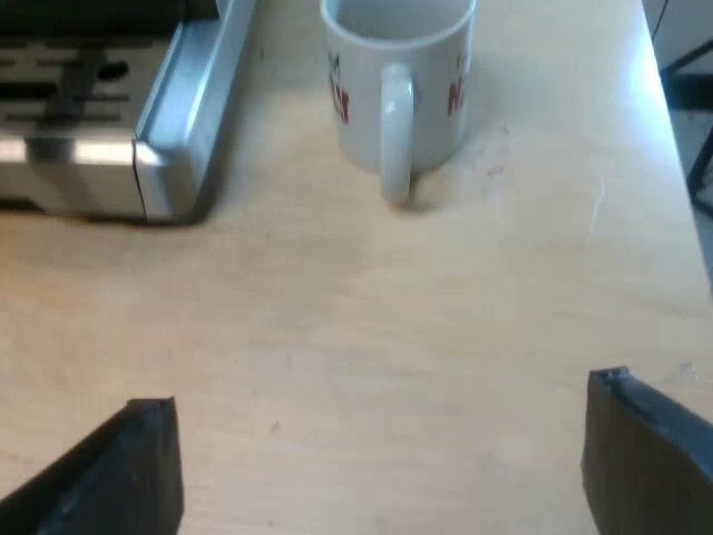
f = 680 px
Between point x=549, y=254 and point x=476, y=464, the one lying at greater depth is point x=549, y=254.
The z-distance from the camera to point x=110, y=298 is 366mm.
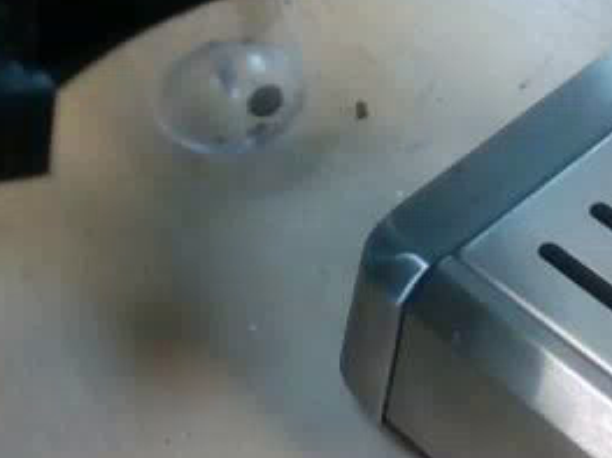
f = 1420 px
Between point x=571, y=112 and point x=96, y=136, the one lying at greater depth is point x=96, y=136.
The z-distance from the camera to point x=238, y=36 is 346mm.
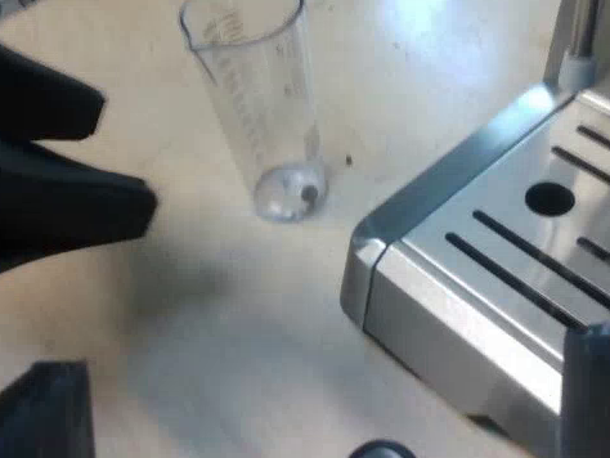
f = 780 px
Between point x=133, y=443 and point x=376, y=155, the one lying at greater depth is point x=376, y=155.
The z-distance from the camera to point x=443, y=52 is 462mm.
